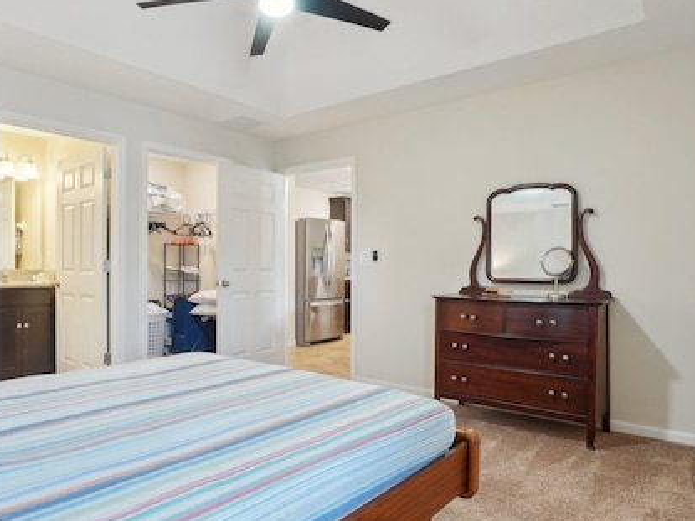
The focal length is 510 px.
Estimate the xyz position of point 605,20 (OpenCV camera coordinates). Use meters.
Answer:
(1.44, -1.36, 3.12)

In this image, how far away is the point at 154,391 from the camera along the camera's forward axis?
1818 millimetres

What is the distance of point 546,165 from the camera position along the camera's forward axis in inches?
152

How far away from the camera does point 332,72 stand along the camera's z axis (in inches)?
164

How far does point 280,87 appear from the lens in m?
4.42

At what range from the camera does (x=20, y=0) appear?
2637 millimetres

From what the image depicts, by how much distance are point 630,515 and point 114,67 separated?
3.81 meters

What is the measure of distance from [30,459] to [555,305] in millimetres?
2964

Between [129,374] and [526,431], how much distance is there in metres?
2.59

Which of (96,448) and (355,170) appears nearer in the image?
(96,448)

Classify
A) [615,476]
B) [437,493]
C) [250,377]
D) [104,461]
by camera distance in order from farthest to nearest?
[615,476] → [250,377] → [437,493] → [104,461]

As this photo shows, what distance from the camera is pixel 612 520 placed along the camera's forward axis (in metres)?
2.30

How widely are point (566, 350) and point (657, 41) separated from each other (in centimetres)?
193

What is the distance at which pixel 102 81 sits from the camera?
3499 millimetres

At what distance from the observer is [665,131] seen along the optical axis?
11.4 ft

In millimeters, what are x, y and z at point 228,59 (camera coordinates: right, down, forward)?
(-938, -1559, 3869)

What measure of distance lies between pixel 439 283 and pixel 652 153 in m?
1.66

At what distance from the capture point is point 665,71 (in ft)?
11.4

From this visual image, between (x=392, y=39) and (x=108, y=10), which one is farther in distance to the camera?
(x=392, y=39)

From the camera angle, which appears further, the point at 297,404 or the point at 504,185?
the point at 504,185

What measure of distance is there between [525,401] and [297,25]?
324cm

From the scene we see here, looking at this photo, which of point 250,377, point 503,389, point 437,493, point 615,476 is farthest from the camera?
point 503,389

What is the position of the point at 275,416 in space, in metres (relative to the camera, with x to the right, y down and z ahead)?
(-0.24, 0.50, 1.59)
